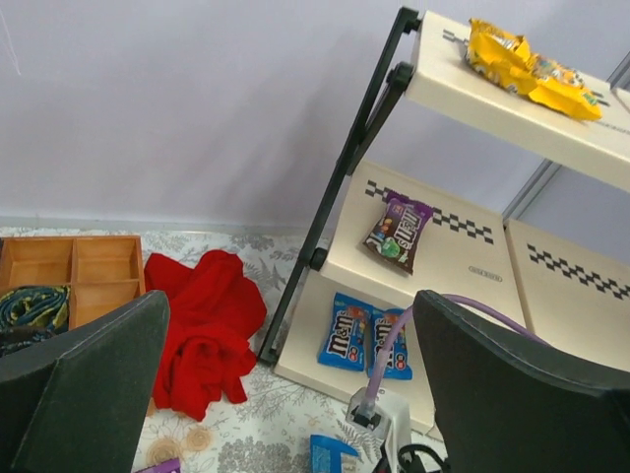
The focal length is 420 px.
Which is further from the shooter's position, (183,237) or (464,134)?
(464,134)

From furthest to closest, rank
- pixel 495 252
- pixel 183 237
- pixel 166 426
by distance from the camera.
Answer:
1. pixel 183 237
2. pixel 495 252
3. pixel 166 426

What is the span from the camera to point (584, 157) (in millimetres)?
319

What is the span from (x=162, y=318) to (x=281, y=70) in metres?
0.547

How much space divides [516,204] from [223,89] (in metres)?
0.714

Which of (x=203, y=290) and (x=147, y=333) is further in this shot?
(x=203, y=290)

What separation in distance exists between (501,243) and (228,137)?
0.430 metres

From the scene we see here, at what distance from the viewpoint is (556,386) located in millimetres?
69

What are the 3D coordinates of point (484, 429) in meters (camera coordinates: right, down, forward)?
(0.038, 0.043, 0.095)

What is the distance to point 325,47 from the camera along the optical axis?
2.009 feet

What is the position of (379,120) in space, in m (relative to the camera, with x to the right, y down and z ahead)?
(0.059, -0.106, 0.392)

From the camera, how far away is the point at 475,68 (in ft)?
1.203

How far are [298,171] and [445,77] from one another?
0.445 m

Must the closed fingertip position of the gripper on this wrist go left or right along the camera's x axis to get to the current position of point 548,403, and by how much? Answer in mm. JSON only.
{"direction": "right", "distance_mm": 47}

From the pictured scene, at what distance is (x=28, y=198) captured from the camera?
0.637 meters

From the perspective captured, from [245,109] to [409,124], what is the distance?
297mm

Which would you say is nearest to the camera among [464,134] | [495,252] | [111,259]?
[495,252]

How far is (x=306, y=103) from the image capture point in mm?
664

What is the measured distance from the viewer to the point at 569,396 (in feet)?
0.217

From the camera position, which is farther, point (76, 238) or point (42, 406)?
point (76, 238)

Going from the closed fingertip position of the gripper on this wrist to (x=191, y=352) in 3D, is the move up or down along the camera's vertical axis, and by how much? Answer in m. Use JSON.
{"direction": "down", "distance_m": 0.109}

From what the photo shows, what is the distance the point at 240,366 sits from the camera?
1.803 ft

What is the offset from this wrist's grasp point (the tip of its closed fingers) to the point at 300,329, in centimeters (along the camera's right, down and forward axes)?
(-1.4, 11.6, 47.0)

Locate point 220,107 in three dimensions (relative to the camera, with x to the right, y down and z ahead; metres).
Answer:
(-0.141, -0.192, 0.628)

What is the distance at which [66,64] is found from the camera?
526mm

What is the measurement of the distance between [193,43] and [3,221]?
41.2 cm

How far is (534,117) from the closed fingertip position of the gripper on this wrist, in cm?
26.6
